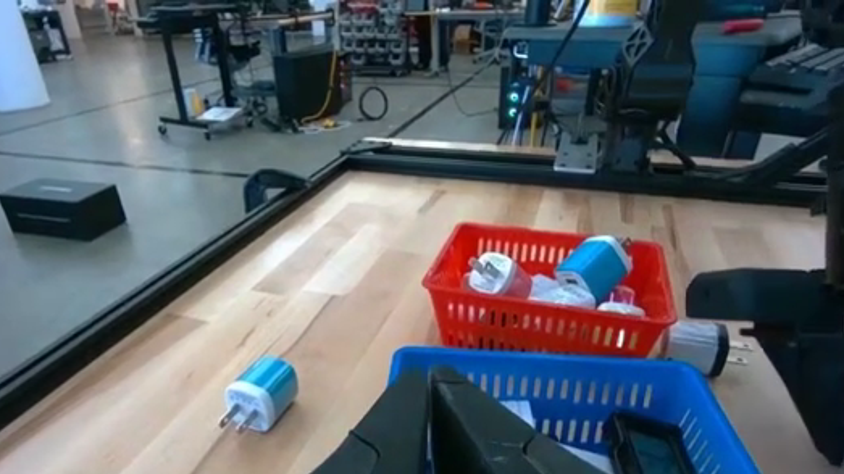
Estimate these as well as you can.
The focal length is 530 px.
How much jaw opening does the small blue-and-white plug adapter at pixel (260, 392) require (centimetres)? 4.7 centimetres
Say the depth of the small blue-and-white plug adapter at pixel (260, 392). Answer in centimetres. 30.0 centimetres
